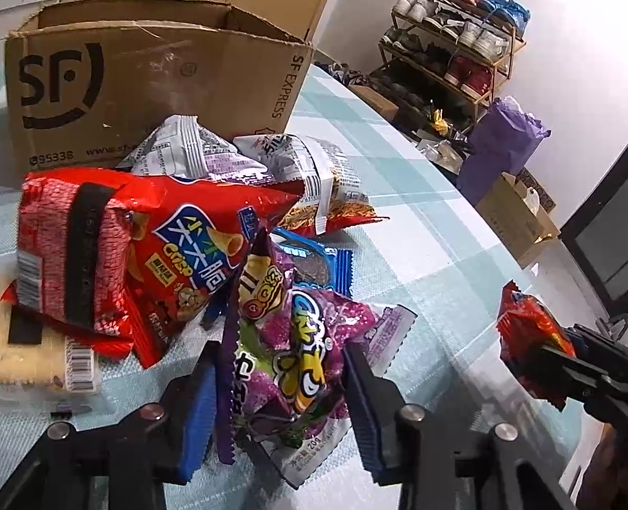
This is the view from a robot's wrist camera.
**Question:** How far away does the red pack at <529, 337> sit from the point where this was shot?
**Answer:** That's 15.0 centimeters.

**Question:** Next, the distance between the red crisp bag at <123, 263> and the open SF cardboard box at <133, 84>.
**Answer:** Around 13.1 centimeters, point to point.

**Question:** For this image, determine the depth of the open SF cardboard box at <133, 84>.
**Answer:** I'd estimate 16.3 centimeters.

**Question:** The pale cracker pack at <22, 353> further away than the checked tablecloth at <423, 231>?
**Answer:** no

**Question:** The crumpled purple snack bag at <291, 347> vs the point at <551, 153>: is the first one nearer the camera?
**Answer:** yes

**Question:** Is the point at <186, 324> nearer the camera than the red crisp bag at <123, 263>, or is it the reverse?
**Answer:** The red crisp bag at <123, 263> is nearer.

